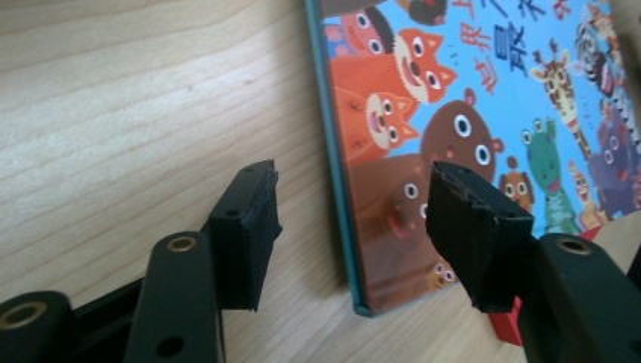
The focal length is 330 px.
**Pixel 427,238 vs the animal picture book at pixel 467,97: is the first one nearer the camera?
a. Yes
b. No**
a

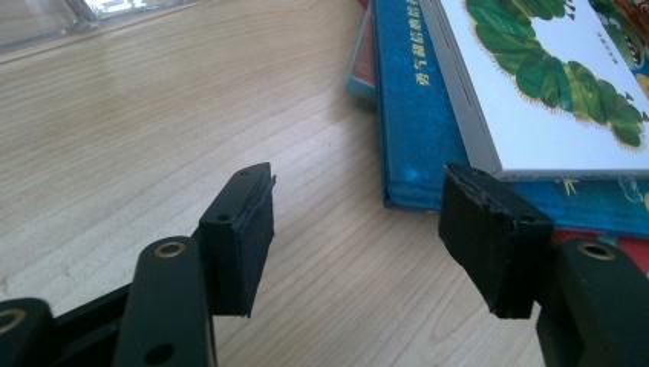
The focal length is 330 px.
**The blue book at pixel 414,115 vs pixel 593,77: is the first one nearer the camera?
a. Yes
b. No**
a

